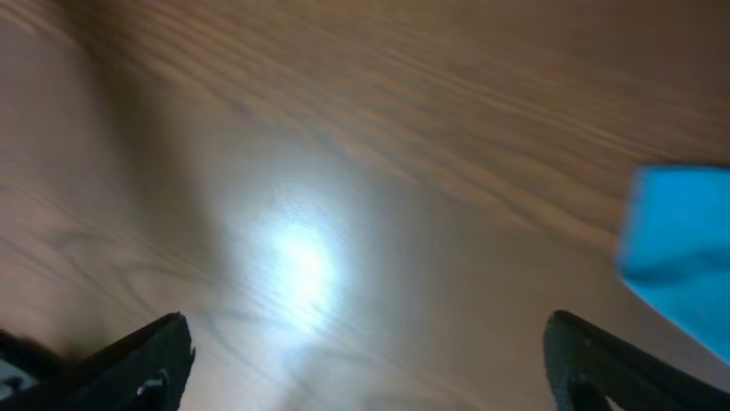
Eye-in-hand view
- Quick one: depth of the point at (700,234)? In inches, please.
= 10.2
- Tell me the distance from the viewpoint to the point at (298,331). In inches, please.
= 14.5
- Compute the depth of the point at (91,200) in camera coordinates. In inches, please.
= 15.7
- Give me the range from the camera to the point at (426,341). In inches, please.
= 13.3
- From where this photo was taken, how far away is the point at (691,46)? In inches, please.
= 9.5
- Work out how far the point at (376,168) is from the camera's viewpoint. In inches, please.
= 12.3
